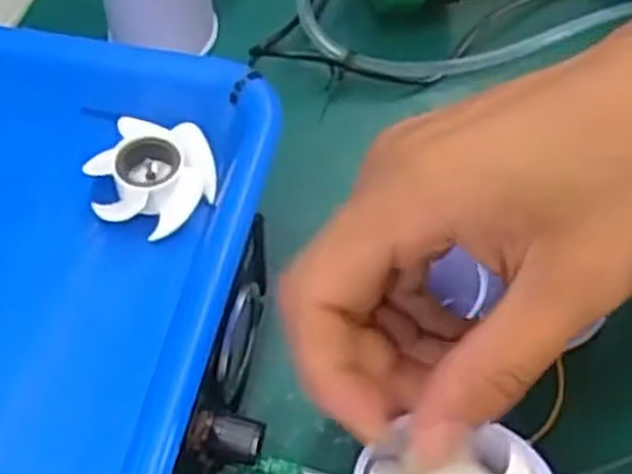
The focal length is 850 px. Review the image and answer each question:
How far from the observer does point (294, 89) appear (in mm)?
417

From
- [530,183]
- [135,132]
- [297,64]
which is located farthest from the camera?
[297,64]

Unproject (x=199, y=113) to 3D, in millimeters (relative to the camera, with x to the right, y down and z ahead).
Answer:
(-43, -45, 311)

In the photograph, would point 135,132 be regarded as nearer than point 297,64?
Yes

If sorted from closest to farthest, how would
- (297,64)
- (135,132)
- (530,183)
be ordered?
(530,183) < (135,132) < (297,64)

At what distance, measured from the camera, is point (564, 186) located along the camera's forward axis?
196 mm

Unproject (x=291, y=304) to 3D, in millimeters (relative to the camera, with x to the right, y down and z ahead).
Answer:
(-6, 16, 202)

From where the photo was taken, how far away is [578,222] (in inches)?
7.83

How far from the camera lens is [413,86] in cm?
42.4

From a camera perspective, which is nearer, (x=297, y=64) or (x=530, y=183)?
(x=530, y=183)

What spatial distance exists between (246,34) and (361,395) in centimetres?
27.3

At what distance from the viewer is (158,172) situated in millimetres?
305

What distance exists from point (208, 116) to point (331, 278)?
130 millimetres

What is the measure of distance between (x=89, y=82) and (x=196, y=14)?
0.152 meters

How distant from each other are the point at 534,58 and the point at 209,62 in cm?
19.7

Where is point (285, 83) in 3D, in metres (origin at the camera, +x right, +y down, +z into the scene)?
(-0.016, -0.074, 0.418)

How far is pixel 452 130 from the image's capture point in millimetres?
204

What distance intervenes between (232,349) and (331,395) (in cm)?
10.5

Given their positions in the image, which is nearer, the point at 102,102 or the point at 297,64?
the point at 102,102

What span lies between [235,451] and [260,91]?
0.411 feet

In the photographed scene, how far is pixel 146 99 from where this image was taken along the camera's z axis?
1.025 feet

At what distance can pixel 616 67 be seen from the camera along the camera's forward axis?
0.708 ft

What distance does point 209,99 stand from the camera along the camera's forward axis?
0.308 meters
